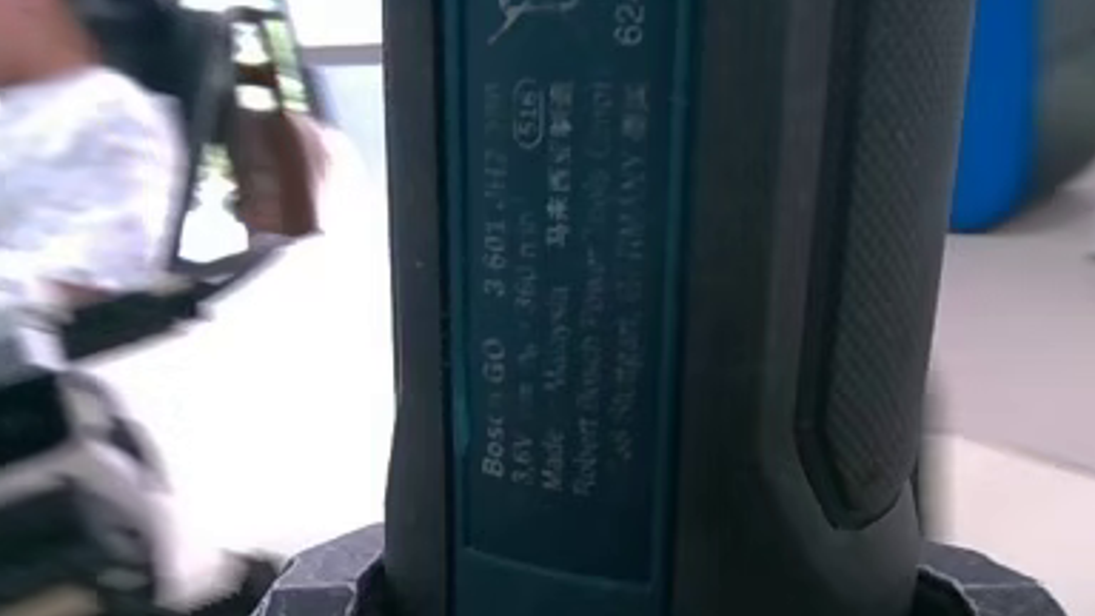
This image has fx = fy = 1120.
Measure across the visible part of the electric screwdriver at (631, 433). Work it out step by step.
True size ≈ 3.3 cm
Edges: (394, 433), (919, 433)
Size in pixels = 919 - 394 = 525 px
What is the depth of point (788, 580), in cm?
6.6
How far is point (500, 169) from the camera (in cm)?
6.2
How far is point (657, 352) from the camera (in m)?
0.06
